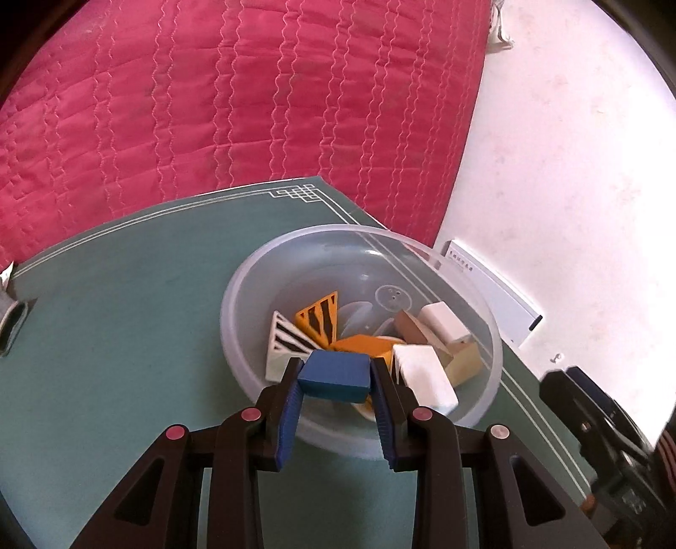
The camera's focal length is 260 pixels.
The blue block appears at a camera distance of 108 millimeters.
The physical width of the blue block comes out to 30 millimeters.
